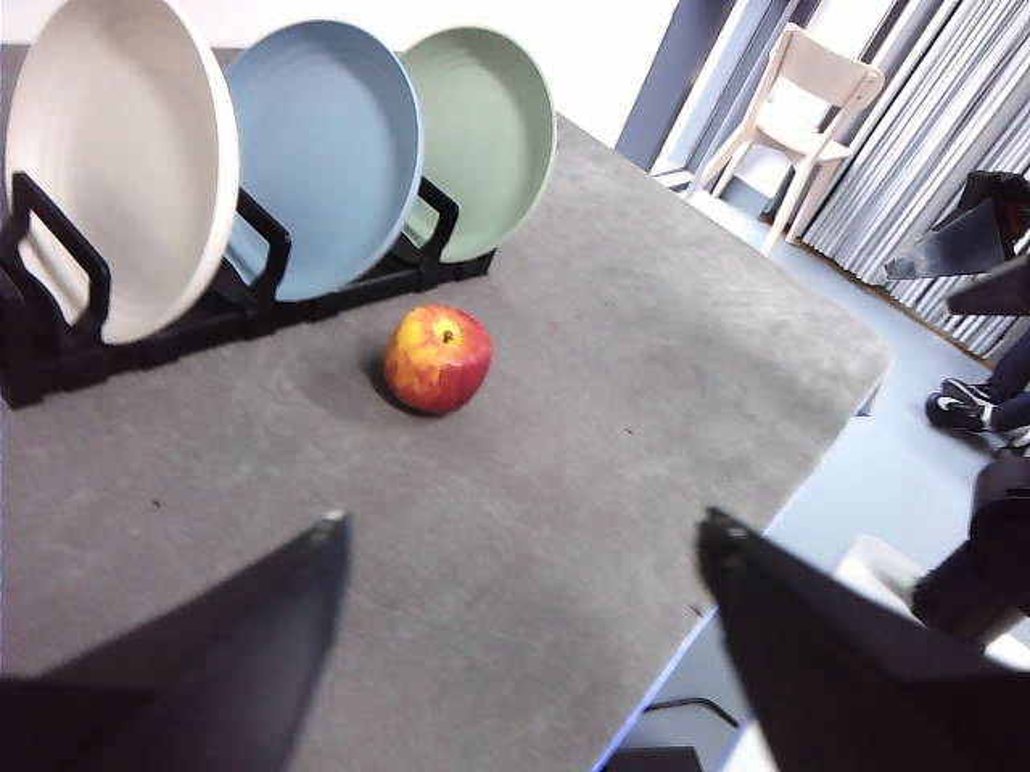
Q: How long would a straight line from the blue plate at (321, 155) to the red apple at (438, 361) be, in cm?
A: 18.5
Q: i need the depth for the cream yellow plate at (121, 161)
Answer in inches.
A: 18.1
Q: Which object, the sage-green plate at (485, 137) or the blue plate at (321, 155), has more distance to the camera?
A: sage-green plate
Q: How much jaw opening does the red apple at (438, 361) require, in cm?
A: 6.9
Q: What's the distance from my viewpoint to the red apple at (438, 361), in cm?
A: 47.9
